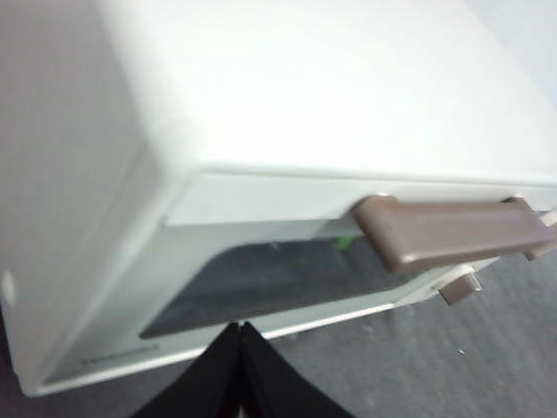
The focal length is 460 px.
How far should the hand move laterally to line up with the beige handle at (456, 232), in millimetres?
85 mm right, approximately.

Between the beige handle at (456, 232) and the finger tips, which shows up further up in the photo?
The beige handle at (456, 232) is further up in the photo.

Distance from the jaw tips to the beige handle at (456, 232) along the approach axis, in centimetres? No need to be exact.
6 cm.

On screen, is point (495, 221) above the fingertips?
Yes.

